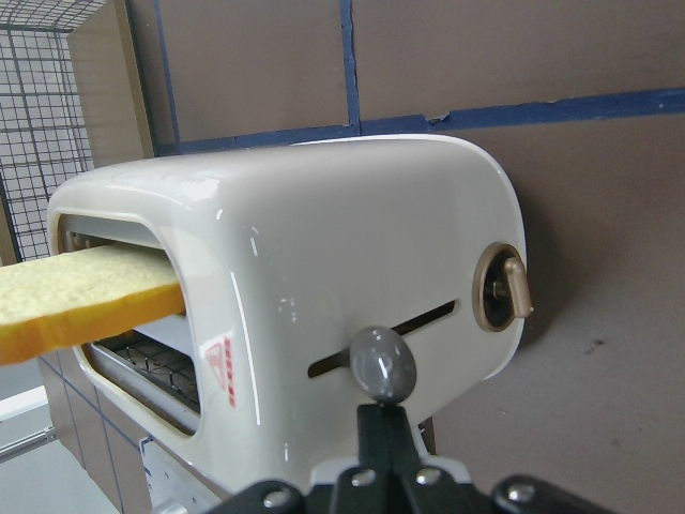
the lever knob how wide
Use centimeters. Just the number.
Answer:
2.0
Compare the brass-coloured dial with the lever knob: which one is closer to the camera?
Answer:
lever knob
